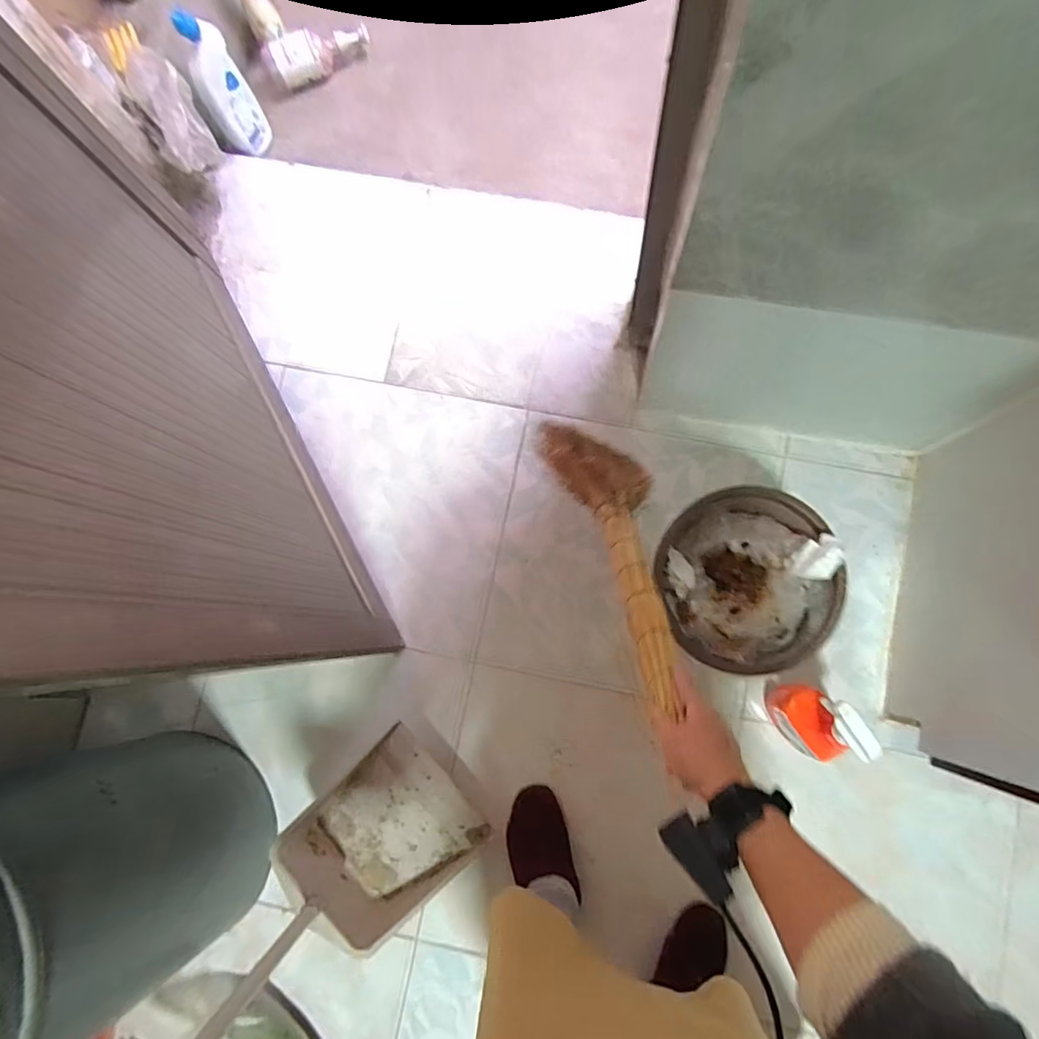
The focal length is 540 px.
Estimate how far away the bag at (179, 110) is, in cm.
95.8
